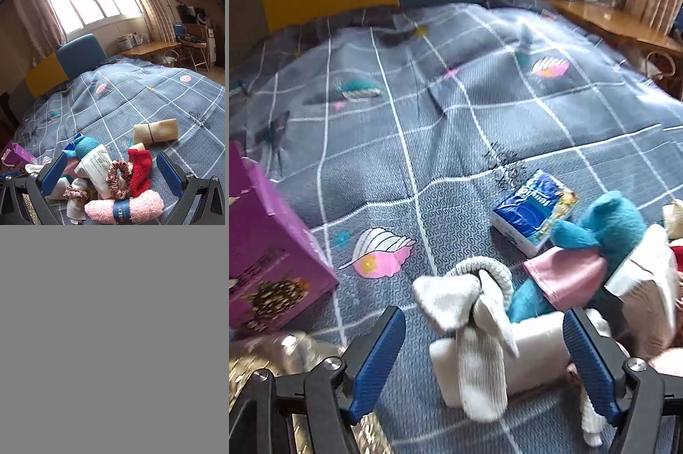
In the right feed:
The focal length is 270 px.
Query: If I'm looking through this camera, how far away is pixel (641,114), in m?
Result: 0.34 m.
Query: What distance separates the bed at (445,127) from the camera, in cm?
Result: 31 cm.
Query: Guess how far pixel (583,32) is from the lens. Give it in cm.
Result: 63 cm.
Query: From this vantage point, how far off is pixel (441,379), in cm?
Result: 16 cm.
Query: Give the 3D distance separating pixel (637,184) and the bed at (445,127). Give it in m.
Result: 0.25 m.
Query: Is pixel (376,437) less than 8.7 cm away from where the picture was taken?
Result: No.
